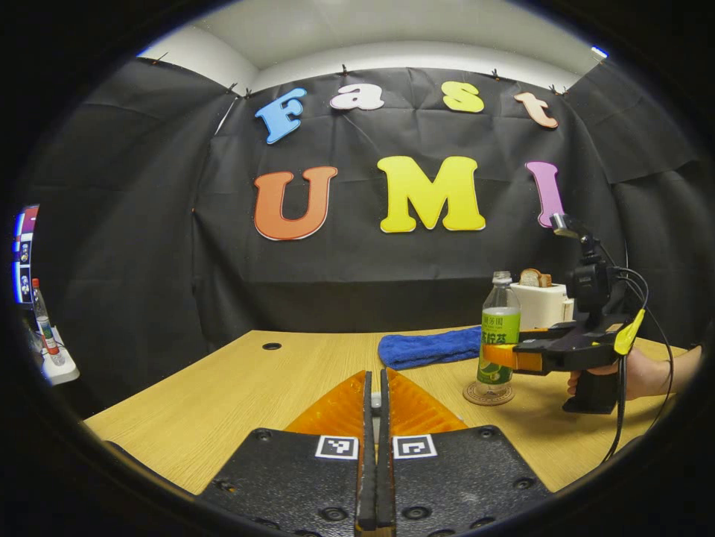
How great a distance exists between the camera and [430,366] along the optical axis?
43.6 cm

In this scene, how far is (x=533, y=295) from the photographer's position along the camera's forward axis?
0.470m

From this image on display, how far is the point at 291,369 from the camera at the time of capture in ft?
1.474

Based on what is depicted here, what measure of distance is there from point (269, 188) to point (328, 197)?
23.4 centimetres

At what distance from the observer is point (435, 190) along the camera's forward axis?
2.272 ft

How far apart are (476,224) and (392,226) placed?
266mm

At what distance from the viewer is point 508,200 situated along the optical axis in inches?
25.36

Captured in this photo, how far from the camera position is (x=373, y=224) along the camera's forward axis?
720 millimetres

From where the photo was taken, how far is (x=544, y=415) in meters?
0.184

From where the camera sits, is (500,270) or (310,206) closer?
(500,270)

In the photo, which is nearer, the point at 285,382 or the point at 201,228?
the point at 285,382

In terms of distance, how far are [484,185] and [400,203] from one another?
11.79 inches

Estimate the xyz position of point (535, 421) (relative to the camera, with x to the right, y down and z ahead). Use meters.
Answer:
(0.228, 0.228, 0.179)

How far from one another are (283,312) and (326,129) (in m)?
0.784

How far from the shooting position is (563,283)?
1.985 ft

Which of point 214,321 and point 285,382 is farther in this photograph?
point 214,321

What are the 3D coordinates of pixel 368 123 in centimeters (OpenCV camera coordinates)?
(3.0, -62.5, 74.8)
